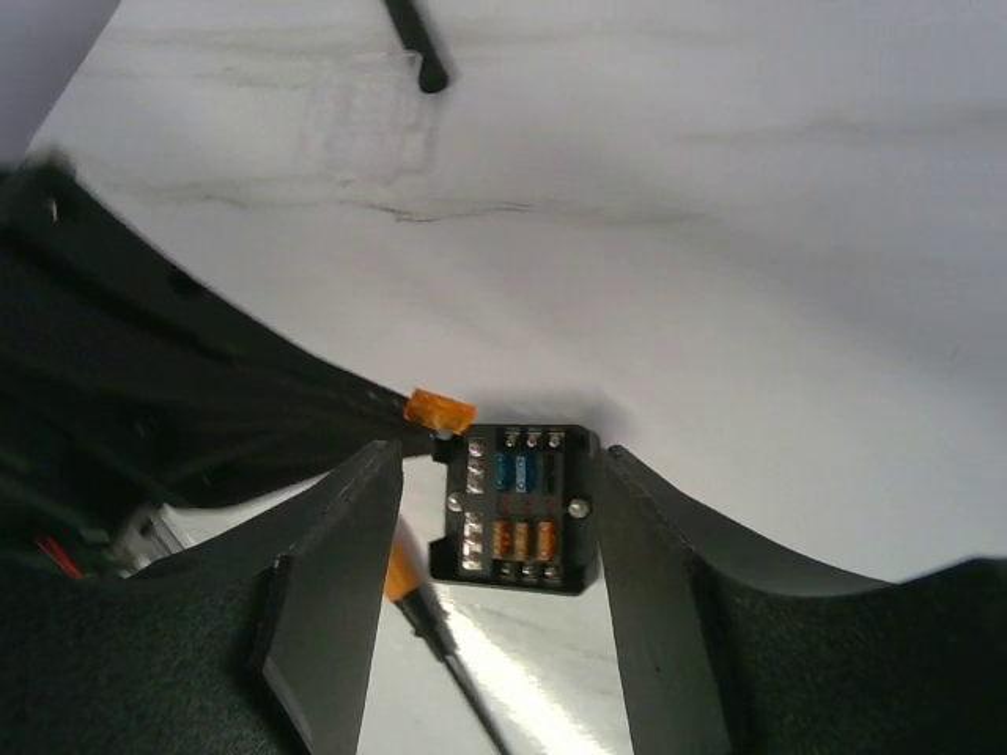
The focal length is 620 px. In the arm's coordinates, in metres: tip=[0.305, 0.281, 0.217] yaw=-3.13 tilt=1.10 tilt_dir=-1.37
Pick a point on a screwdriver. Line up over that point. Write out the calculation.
Screwdriver: pixel (406, 585)
Going straight down, the gripper lands at: (627, 479)
Error right in the picture ≈ -0.129 m
Error up in the picture ≈ -0.061 m
Picture right, in the arm's axes = (cos(yaw), sin(yaw)) = (cos(-3.13), sin(-3.13)) = (-1.000, -0.012)
Picture up, in the arm's axes = (-sin(yaw), cos(yaw)) = (0.012, -1.000)
Move = error right * picture right + error up * picture up = -0.129 * (-1.000, -0.012) + (-0.061) * (0.012, -1.000) = (0.128, 0.063) m
Target = tip + move = (0.305, 0.281) + (0.128, 0.063) = (0.433, 0.344) m
Distance to move = sqrt(0.128^2 + 0.063^2) = 0.143 m
Lined up before moving (within 0.02 m)? 0.143 >= 0.02, so no
